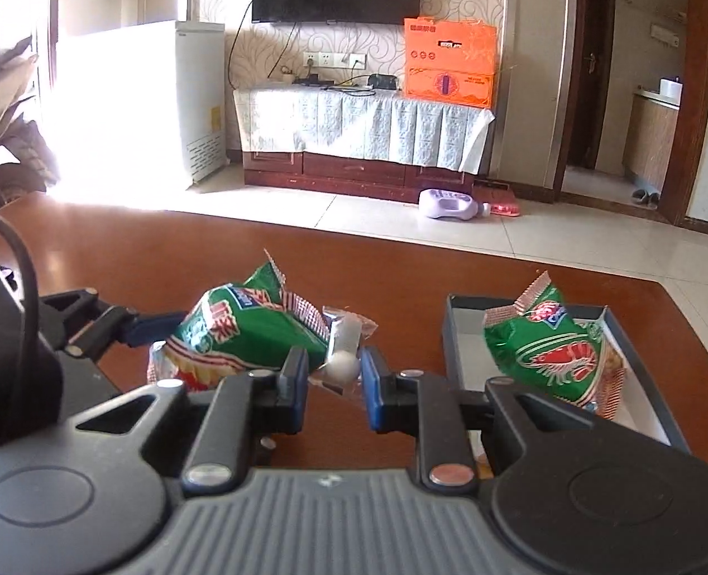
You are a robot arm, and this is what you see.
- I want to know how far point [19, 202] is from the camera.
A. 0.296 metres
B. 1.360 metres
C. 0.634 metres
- C
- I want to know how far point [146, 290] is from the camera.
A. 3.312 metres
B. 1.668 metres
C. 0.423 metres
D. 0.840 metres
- C
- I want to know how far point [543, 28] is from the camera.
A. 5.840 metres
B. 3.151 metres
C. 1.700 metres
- C
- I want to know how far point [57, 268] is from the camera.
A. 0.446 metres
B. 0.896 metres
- A
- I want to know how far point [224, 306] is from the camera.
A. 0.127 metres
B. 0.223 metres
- B
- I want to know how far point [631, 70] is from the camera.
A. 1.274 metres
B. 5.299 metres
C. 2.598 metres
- C
